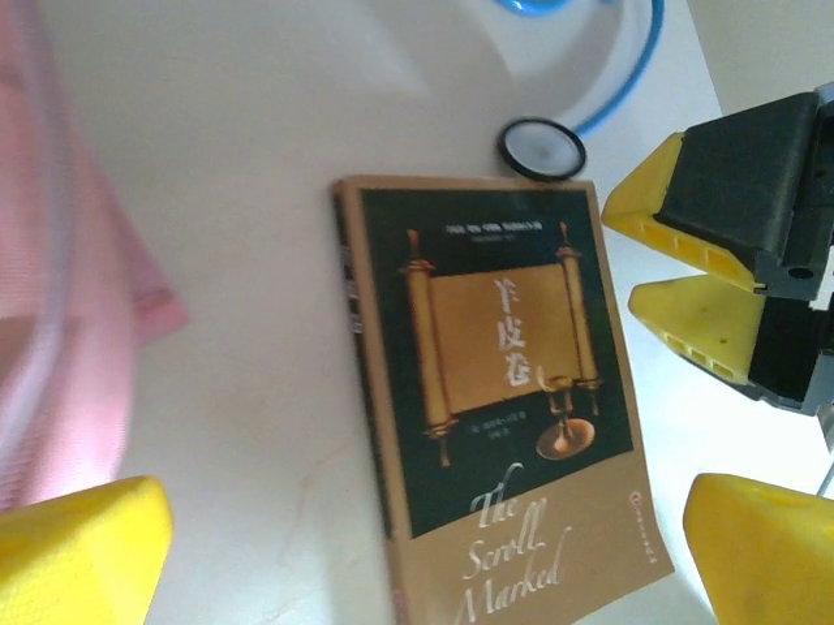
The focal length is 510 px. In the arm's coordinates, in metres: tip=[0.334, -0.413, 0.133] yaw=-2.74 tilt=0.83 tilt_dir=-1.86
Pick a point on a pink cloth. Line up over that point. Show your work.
Pink cloth: pixel (123, 300)
Where the gripper would land: (252, 449)
Gap right in the picture ≈ -0.044 m
Gap up in the picture ≈ 0.050 m
Picture right, in the arm's axes = (cos(yaw), sin(yaw)) = (cos(-2.74), sin(-2.74)) = (-0.920, -0.391)
Picture up, in the arm's axes = (-sin(yaw), cos(yaw)) = (0.391, -0.920)
Move = gap right * picture right + gap up * picture up = -0.044 * (-0.920, -0.391) + 0.050 * (0.391, -0.920) = (0.060, -0.029) m
Goal = tip + move = (0.334, -0.413) + (0.060, -0.029) = (0.394, -0.442) m
Distance to move = sqrt(0.060^2 + (-0.029)^2) = 0.067 m
Already lined up (within 0.02 m)? 0.067 >= 0.02, so no
